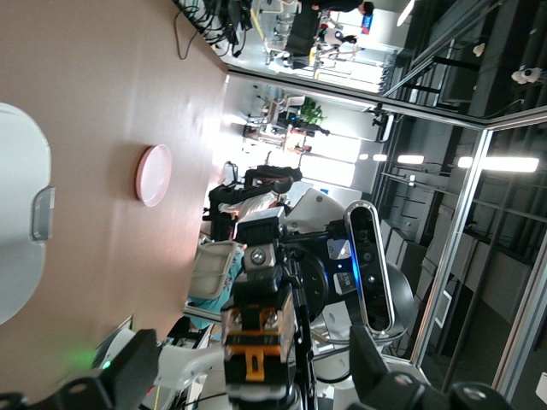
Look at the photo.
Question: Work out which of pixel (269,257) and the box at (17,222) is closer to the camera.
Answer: That would be pixel (269,257).

